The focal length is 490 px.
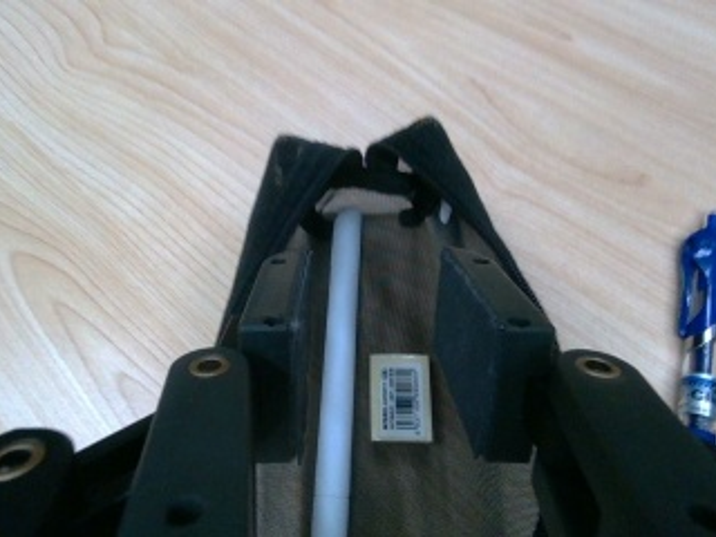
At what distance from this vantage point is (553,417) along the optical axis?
7.3cm

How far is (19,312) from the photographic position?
0.696 ft

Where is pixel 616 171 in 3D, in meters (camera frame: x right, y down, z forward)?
(0.121, -0.046, 0.237)

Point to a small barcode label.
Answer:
(399, 397)

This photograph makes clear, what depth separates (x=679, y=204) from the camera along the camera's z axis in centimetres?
22.9

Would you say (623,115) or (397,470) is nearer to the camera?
(397,470)

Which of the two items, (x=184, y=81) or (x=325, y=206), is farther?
(x=184, y=81)

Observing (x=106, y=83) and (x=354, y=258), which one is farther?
(x=106, y=83)

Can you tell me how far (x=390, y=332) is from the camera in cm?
20.6

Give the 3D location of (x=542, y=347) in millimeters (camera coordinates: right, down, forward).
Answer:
(28, 12, 76)

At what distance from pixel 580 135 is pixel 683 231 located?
0.210 feet

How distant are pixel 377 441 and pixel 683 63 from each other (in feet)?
0.82

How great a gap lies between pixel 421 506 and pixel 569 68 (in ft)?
0.75

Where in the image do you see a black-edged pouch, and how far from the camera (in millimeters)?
[379,336], 205 millimeters

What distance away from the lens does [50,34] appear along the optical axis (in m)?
0.29

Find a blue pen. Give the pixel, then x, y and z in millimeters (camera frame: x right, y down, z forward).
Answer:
(703, 312), at (135, 17, 198)

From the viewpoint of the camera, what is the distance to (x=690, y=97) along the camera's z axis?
25.4cm

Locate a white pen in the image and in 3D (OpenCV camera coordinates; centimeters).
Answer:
[338, 370], at (-0.8, 4.0, 19.1)

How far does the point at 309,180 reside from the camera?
0.16 meters

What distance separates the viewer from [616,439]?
0.06 meters
